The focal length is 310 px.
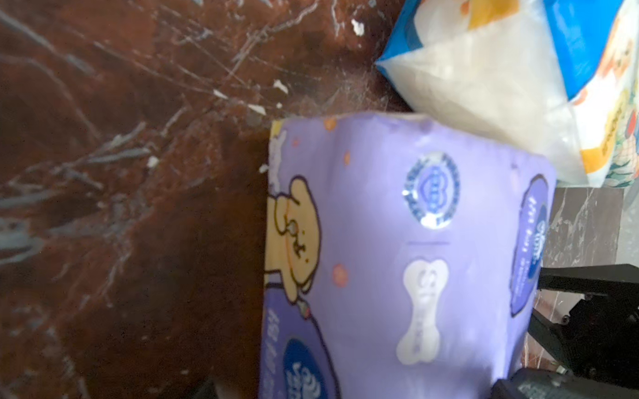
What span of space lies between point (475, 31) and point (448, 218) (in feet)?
0.20

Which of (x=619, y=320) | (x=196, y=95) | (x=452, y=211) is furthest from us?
(x=619, y=320)

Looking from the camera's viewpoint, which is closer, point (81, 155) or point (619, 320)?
point (81, 155)

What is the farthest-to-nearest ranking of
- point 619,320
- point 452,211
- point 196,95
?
point 619,320, point 196,95, point 452,211

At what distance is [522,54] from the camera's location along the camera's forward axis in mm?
90

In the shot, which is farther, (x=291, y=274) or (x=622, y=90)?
(x=622, y=90)

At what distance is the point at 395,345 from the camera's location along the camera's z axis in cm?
6.9

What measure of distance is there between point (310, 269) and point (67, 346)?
6.0 cm

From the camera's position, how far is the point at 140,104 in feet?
0.28

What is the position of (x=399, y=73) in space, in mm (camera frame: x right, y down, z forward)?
(31, -44, 118)

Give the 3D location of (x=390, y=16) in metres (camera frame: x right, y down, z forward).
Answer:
(0.031, -0.071, 0.132)

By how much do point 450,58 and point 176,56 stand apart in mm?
82

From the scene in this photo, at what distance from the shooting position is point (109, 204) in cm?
8.3

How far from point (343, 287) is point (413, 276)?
16 mm

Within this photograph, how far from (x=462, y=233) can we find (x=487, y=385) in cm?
4.5

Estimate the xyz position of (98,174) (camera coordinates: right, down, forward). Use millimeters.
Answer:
(-52, -5, 81)

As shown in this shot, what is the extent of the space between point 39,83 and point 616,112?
17.5 cm

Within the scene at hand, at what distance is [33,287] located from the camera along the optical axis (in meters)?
0.08

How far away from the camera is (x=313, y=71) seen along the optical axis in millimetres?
113

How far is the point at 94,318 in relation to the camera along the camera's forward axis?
82 mm

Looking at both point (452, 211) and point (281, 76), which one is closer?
point (452, 211)

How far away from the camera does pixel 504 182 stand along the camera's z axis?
8.1cm

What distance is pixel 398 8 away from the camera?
0.442 feet
